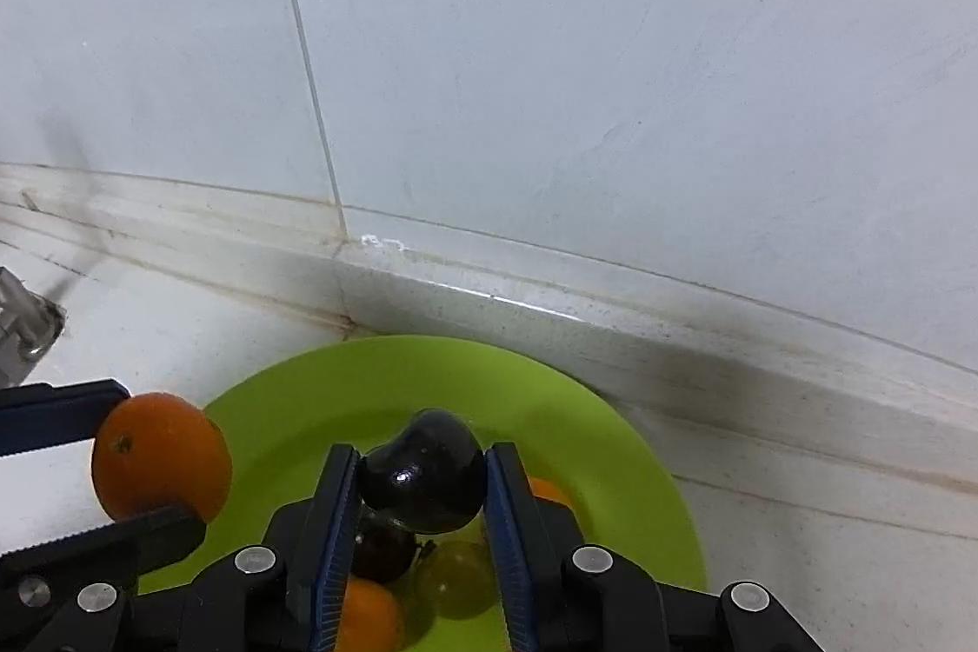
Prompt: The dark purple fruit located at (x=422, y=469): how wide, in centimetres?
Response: 2.7 cm

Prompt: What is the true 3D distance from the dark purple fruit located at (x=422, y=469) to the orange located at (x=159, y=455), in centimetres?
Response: 6.6 cm

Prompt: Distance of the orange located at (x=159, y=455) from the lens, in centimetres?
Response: 11.8 cm

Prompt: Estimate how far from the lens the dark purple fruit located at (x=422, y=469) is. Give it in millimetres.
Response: 106 mm

